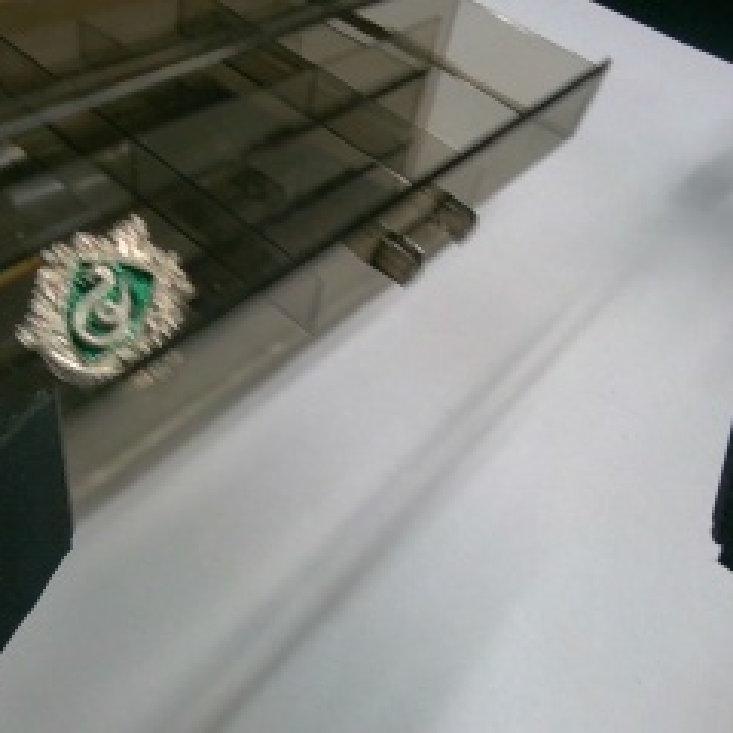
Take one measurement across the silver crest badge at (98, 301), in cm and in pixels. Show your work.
Real size ~ 3.4 cm
Edge pixels: (44, 356), (154, 246)
Size in the image = sqrt((154 - 44)**2 + (356 - 246)**2) = 156 px
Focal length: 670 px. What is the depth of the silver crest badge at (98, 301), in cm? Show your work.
Distance = focal length * real size / size in the image = 670 * 3.4 / 156 = 14.6 cm
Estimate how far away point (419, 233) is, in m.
0.171
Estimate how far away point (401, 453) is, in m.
0.233
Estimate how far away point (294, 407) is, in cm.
23.8
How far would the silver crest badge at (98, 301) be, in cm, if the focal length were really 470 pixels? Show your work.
Distance = focal length * real size / size in the image = 470 * 3.4 / 156 = 10.2 cm
